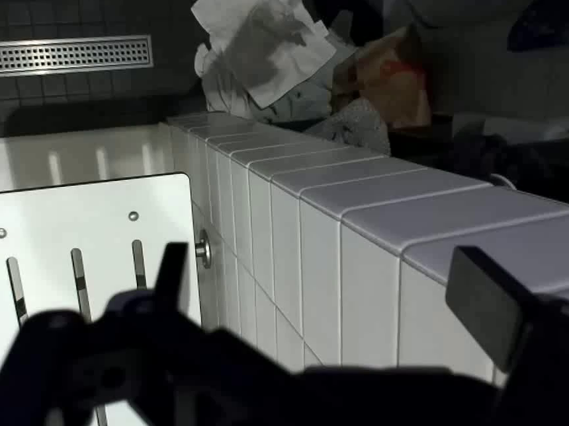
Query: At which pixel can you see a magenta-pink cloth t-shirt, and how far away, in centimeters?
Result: This image doesn't seem to have a magenta-pink cloth t-shirt in it.
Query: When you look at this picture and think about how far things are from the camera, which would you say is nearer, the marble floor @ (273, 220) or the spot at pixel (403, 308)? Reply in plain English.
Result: I don't see the marble floor anywhere in the frame.
